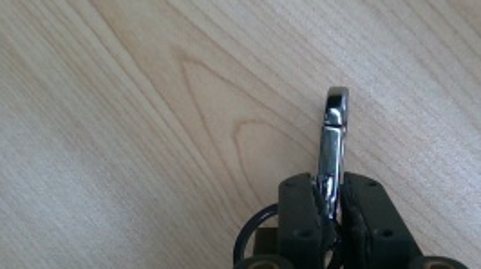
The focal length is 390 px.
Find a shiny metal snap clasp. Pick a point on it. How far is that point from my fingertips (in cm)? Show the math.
Where the fingertips would meet: at (325, 206), depth ≈ 11.2 cm
Shiny metal snap clasp: at (333, 138), depth ≈ 9.5 cm
Ahead = object depth − fingertip depth = 9.5 − 11.2 = -1.7 cm
Right of the fingertips ≈ 0.1 cm
Down from the fingertips ≈ -1.8 cm
Total distance = √(ahead² + right² + down²) = √((-1.7)² + 0.1² + (-1.8)²) = 2.5 cm
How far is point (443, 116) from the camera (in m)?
0.126
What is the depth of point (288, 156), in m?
0.127
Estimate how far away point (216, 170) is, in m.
0.127
